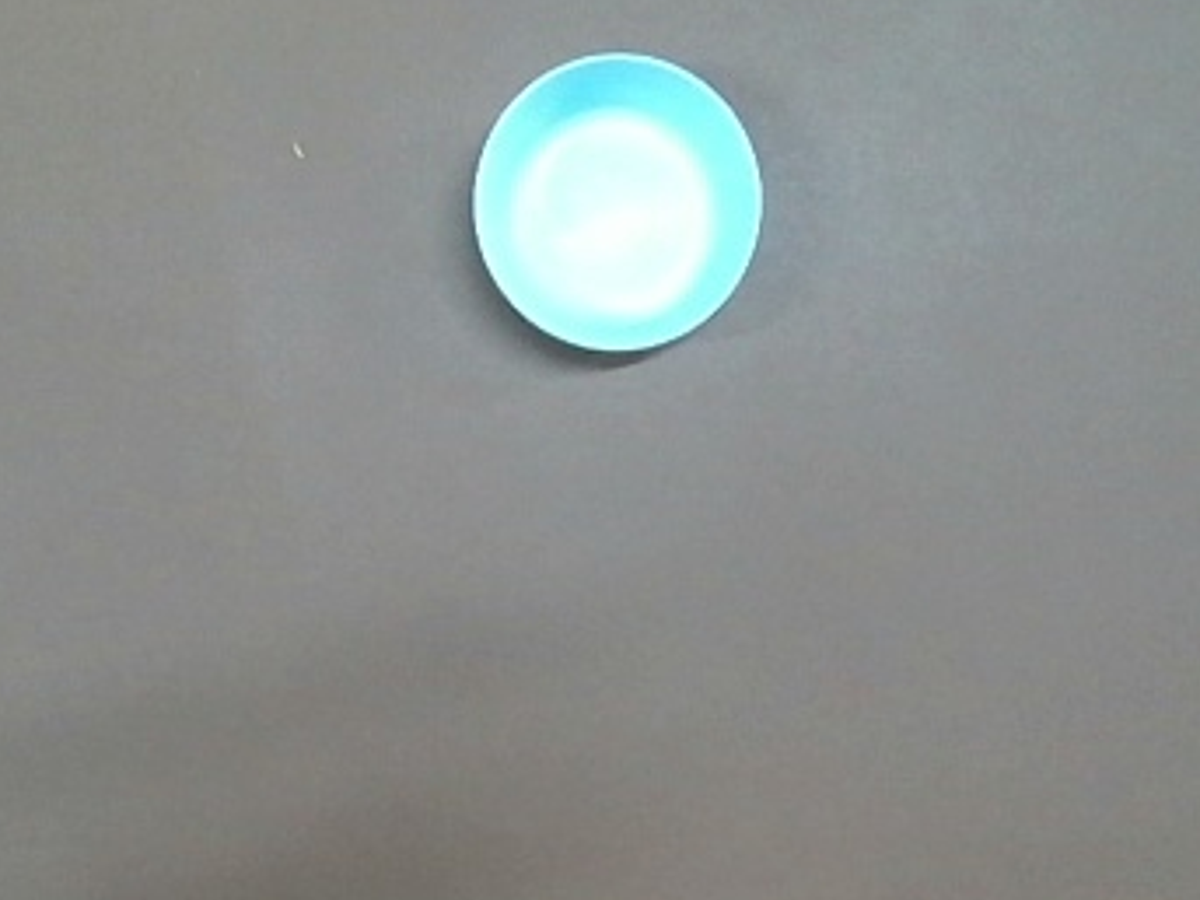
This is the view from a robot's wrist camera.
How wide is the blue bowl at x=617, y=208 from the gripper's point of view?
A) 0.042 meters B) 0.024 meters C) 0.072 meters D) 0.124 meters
D) 0.124 meters

